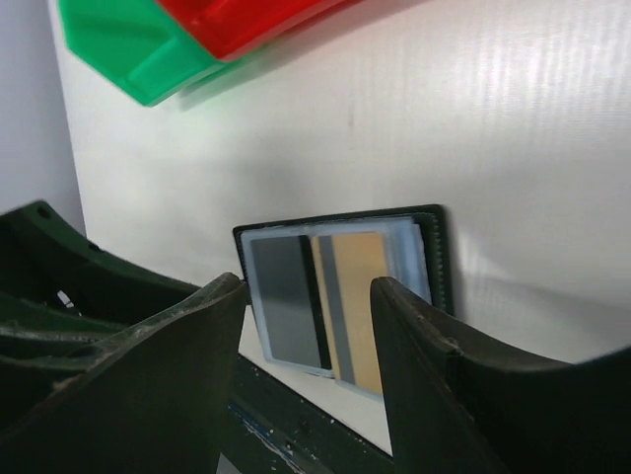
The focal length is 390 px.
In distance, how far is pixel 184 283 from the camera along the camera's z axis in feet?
0.715

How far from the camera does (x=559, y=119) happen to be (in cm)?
13.5

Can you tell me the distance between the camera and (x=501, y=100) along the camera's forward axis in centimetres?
14.7

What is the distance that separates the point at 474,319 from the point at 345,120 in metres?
0.116

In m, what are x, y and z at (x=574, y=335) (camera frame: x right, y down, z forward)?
(0.098, 0.038, 0.144)

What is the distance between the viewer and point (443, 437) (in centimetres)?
7.0

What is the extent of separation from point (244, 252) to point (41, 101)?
568 millimetres

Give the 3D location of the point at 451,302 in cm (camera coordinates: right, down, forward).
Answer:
(6.2, 3.1, 17.5)

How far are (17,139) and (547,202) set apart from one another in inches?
29.21

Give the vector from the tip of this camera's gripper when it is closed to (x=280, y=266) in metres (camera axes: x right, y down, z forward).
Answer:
(-0.019, 0.002, 0.102)

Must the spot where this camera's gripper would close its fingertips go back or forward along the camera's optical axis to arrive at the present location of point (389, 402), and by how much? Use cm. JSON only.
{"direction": "back", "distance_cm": 3.3}

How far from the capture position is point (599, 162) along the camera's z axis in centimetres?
12.9

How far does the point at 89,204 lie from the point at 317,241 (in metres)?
0.516

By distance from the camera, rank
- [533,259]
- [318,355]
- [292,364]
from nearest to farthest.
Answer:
[533,259] < [318,355] < [292,364]

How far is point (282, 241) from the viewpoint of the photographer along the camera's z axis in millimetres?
246

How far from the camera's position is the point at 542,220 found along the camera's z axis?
0.145 metres

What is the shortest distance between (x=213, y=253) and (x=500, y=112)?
0.251m

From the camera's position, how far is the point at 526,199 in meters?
0.147

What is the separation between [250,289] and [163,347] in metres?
0.204

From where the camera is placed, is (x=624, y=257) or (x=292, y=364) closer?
(x=624, y=257)

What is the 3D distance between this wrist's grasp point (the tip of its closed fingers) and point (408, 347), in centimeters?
6.2

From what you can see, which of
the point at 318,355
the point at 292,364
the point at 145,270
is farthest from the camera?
the point at 292,364

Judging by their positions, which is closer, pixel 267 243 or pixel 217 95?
pixel 267 243

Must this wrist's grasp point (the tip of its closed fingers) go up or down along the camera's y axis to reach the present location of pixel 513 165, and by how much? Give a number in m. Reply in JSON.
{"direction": "up", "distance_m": 0.045}

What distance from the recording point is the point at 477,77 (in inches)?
5.99

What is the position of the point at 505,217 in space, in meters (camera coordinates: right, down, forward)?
(0.077, -0.007, 0.154)

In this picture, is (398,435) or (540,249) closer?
(398,435)
